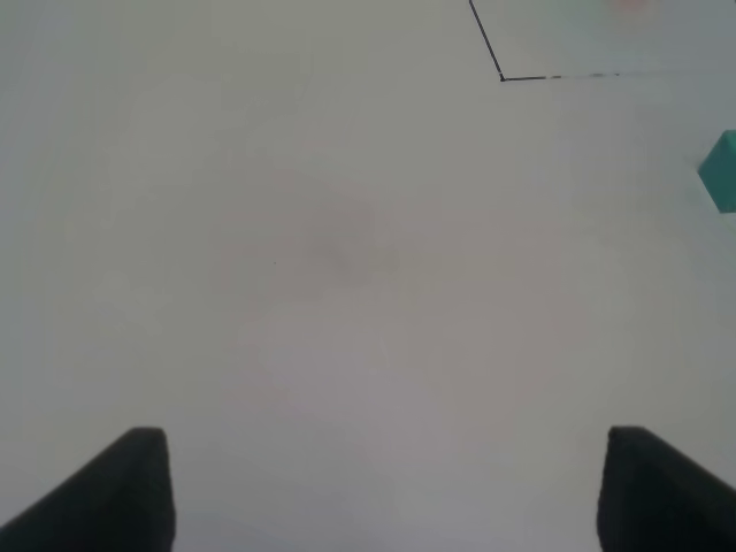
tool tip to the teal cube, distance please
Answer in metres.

Approximately 0.42m.

